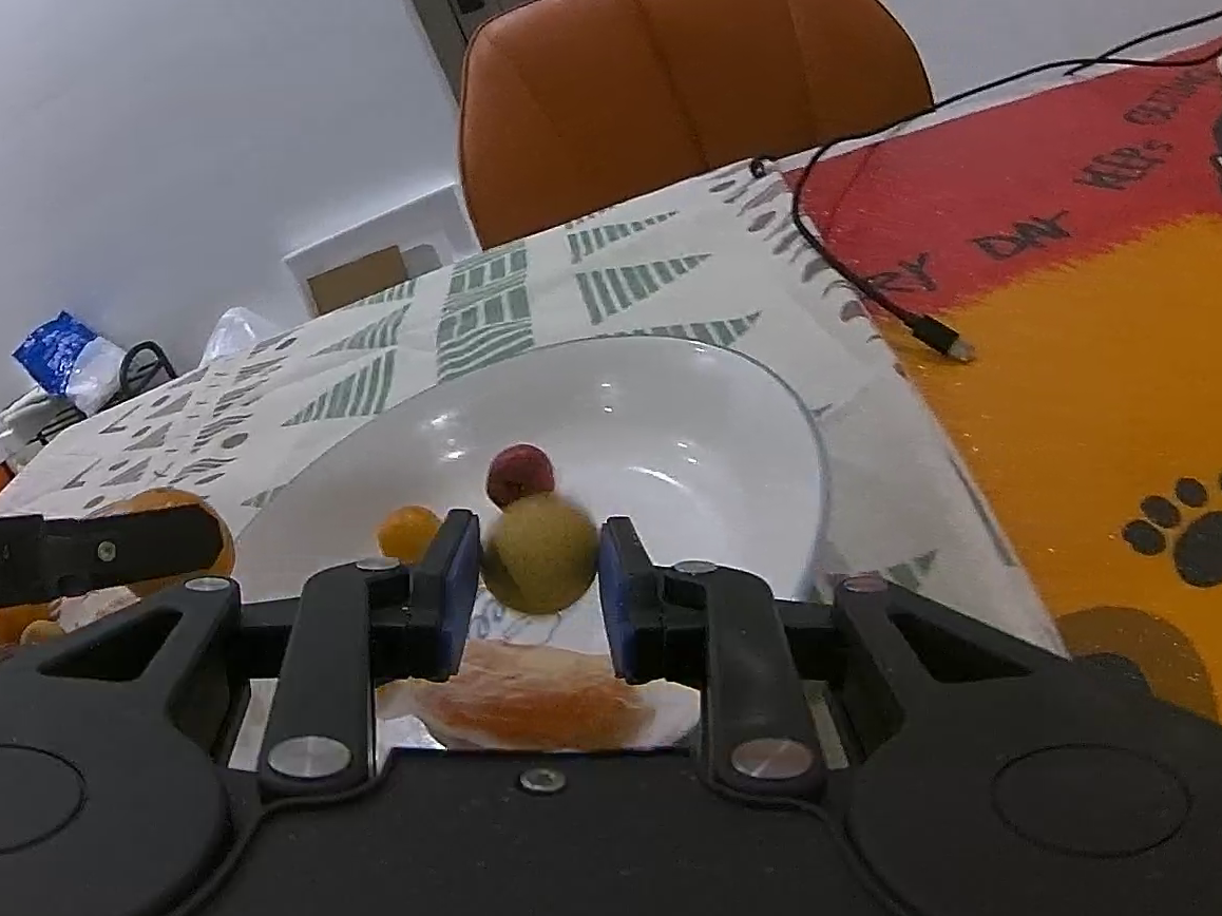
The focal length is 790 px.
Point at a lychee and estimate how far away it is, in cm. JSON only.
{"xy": [520, 475], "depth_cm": 26.4}
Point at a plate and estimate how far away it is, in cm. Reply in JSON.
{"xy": [731, 426], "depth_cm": 23.3}
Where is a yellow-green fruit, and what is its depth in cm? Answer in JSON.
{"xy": [539, 555], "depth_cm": 12.5}
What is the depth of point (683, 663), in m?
0.092
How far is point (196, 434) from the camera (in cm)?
47.5
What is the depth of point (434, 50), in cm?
160.1
